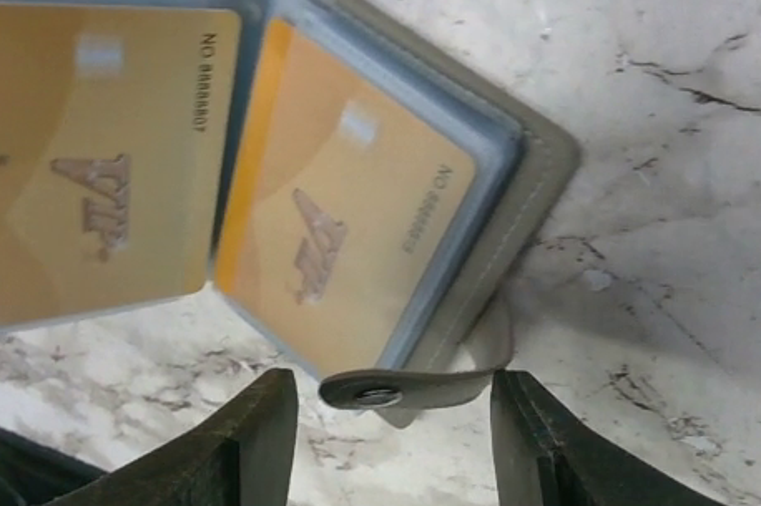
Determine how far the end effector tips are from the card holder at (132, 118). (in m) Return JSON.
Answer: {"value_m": 0.080}
